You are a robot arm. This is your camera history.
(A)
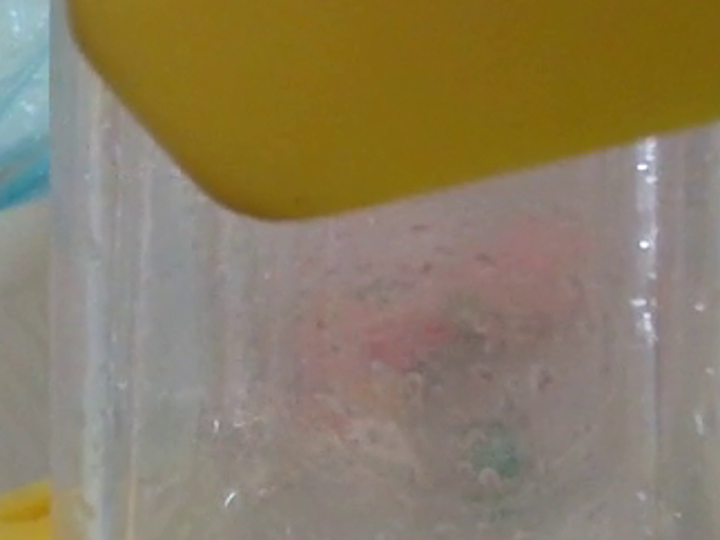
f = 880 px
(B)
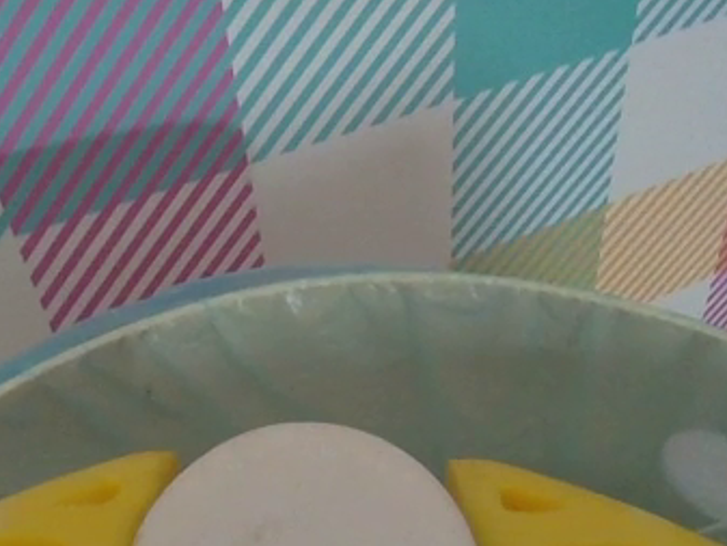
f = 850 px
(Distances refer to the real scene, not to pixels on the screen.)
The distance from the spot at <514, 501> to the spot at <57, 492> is 44mm.
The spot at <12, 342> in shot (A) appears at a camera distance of 342mm.
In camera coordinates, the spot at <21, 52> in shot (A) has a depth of 265mm.
